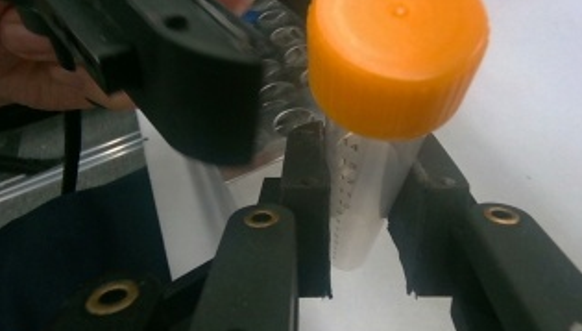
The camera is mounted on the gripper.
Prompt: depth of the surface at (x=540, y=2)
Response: Estimated at 33.6 cm.

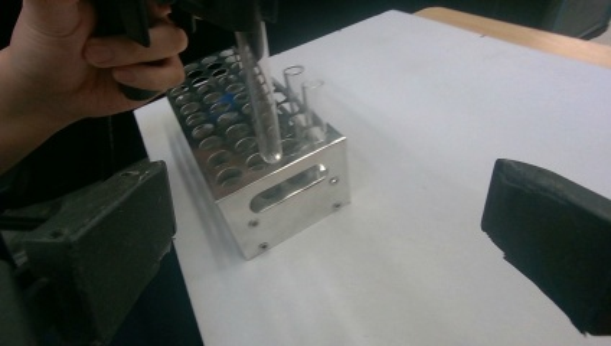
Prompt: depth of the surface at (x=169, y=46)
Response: Estimated at 20.1 cm.

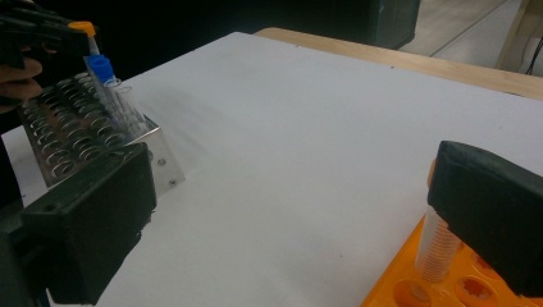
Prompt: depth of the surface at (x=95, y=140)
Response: Estimated at 26.1 cm.

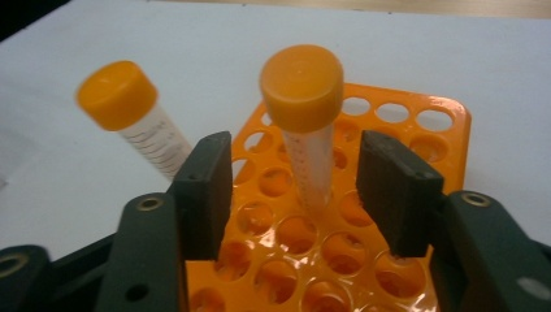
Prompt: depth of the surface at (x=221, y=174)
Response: Estimated at 8.5 cm.

